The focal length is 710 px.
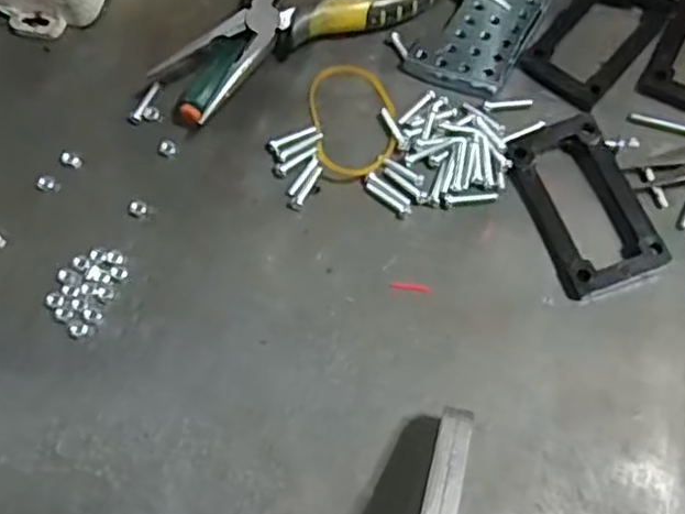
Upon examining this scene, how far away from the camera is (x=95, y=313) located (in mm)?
294

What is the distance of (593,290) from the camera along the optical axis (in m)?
0.290

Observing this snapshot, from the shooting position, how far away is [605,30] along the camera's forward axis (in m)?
0.343

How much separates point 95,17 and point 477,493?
0.932 ft

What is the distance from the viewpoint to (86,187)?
31.9cm

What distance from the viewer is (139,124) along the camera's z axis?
33.1 centimetres

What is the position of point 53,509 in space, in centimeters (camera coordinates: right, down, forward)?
(-10.7, 9.3, 26.6)

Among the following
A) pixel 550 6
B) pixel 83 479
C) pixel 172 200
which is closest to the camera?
pixel 83 479

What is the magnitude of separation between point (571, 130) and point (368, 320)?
12.4 cm

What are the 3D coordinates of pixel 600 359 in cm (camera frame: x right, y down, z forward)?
(10.3, 4.0, 28.4)

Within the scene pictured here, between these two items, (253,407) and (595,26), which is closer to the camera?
(253,407)

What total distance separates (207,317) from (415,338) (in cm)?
8.6

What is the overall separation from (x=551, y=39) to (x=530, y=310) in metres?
0.137

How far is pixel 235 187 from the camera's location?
1.032 feet

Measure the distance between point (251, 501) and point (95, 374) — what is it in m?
0.081

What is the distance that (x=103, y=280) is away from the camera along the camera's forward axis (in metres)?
0.298

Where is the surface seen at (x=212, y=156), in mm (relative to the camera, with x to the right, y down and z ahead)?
(-59, -45, 322)

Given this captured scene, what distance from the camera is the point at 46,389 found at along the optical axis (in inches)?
11.16

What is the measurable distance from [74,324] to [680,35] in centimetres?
30.4

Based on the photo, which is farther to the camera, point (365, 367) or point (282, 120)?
point (282, 120)

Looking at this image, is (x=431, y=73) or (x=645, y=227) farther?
(x=431, y=73)

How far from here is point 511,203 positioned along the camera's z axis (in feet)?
1.004

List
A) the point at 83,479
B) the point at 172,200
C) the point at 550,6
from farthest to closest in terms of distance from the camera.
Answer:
the point at 550,6, the point at 172,200, the point at 83,479
